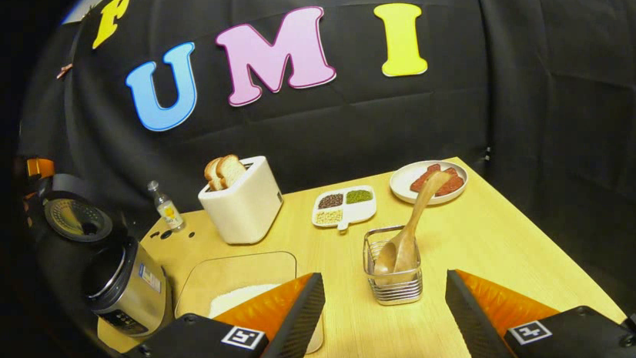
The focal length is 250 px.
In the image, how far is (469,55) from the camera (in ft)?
2.294

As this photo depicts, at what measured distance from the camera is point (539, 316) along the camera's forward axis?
55 millimetres

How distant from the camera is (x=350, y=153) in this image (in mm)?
842

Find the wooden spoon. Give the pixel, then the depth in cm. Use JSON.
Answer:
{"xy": [406, 237], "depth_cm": 30.6}

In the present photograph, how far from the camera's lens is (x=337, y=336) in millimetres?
290

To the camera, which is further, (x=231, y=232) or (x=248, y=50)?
(x=248, y=50)

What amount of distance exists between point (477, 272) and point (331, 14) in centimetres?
87.9

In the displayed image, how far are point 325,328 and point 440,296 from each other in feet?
0.591

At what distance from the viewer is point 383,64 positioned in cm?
72.3

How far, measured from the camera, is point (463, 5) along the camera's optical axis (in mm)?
609

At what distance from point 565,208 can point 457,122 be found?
57.9 cm

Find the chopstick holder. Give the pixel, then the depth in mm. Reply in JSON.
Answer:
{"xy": [393, 276], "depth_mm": 287}

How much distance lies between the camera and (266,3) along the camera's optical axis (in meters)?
0.616

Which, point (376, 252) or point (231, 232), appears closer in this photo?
point (376, 252)

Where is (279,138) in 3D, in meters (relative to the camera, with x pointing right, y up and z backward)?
(-0.133, 0.149, -0.812)

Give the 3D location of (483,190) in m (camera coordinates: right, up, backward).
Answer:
(0.380, -0.035, -0.488)

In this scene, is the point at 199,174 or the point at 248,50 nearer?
the point at 248,50

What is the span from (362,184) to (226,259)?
436 mm

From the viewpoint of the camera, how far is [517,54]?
56.8 centimetres
